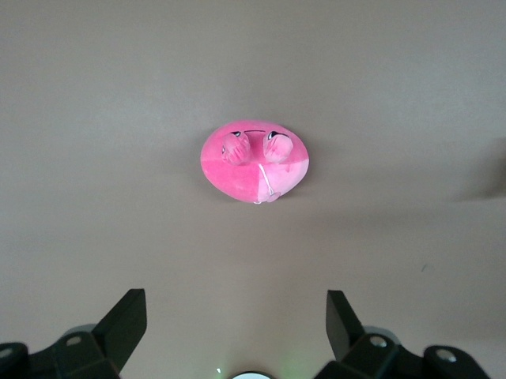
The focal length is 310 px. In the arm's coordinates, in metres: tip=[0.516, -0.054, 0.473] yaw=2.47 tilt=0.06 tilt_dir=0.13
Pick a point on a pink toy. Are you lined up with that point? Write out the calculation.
Pink toy: pixel (254, 159)
Spot straight below the gripper: (259, 199)
Error right in the picture: about -0.006 m
Error up in the picture: about 0.070 m
Picture right, in the arm's axes = (cos(yaw), sin(yaw)) = (cos(2.47), sin(2.47)) = (-0.783, 0.622)
Picture up, in the arm's axes = (-sin(yaw), cos(yaw)) = (-0.622, -0.783)
Move = error right * picture right + error up * picture up = -0.006 * (-0.783, 0.622) + 0.070 * (-0.622, -0.783) = (-0.039, -0.059) m
New position = tip + move = (0.516, -0.054) + (-0.039, -0.059) = (0.477, -0.113) m
Distance to move = sqrt((-0.039)^2 + (-0.059)^2) = 0.071 m
Lined up (within 0.02 m)? 0.071 >= 0.02, so no
